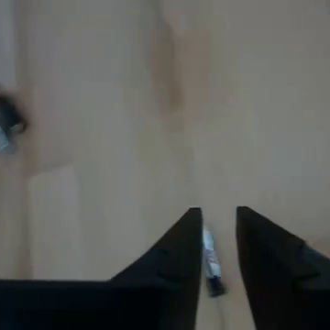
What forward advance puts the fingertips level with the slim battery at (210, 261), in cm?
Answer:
5.5
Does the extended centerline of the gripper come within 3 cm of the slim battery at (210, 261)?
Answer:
no
